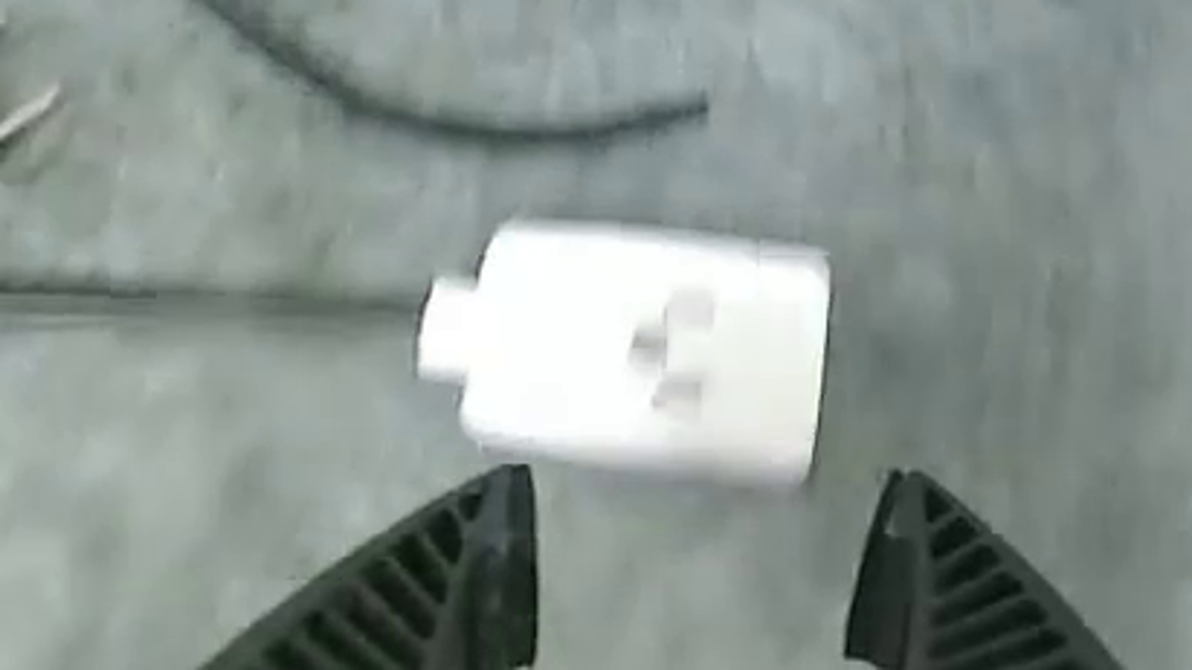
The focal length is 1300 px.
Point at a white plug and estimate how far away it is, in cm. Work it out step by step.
Pixel: (604, 343)
Edges: (421, 322), (821, 369)
Apparent span = √((821 - 421)² + (369 - 322)²) = 403 px
Real span ≈ 5.8 cm
Depth = focal length · real span / apparent span = 1300 · 5.8 / 403 = 18.7 cm
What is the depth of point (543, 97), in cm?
21.0
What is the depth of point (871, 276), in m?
0.214
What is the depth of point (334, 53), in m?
0.205
